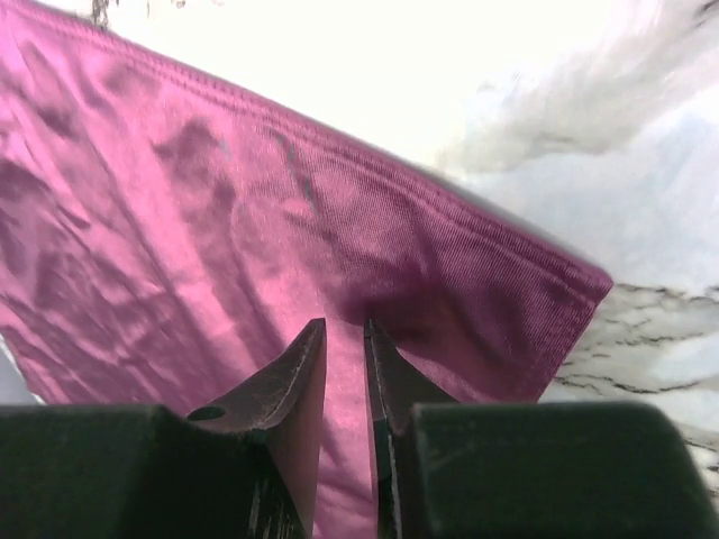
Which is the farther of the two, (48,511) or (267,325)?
(267,325)

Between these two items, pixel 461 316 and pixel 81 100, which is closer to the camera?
pixel 461 316

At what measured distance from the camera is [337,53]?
11.0cm

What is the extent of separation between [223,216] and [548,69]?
121 mm

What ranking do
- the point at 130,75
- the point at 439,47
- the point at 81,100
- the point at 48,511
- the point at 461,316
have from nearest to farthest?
the point at 48,511
the point at 439,47
the point at 461,316
the point at 130,75
the point at 81,100

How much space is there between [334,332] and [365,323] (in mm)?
28

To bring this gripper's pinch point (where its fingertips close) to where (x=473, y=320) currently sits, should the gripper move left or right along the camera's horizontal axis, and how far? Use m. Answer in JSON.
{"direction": "right", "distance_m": 0.038}

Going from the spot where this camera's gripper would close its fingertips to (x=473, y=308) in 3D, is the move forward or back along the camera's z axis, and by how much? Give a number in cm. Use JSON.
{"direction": "back", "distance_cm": 2.6}

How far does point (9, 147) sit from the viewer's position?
23.8 cm

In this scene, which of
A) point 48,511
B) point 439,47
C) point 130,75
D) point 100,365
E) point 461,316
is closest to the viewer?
point 48,511

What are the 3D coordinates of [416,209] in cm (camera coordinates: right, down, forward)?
(1.4, -1.7, 11.7)

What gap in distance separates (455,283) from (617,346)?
43 millimetres

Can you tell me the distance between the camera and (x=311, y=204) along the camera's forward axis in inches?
5.39

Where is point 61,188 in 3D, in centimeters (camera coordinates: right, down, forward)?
(-16.2, -4.5, 23.4)

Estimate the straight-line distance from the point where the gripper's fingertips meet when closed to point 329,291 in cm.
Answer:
1.5

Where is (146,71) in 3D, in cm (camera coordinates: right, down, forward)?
(-7.4, -6.9, 15.0)

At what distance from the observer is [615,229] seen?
0.313 feet

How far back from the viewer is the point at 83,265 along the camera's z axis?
277mm

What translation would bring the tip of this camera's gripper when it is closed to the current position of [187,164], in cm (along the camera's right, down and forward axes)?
(-5.9, -6.0, 1.4)

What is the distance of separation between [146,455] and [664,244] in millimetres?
101

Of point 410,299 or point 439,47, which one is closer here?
point 439,47

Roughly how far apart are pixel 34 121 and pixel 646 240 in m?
0.255

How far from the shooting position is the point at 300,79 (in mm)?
120

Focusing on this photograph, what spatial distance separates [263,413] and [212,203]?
112 mm

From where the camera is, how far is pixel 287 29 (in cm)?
11.5

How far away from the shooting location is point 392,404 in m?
0.078

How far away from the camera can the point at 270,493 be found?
0.060 metres
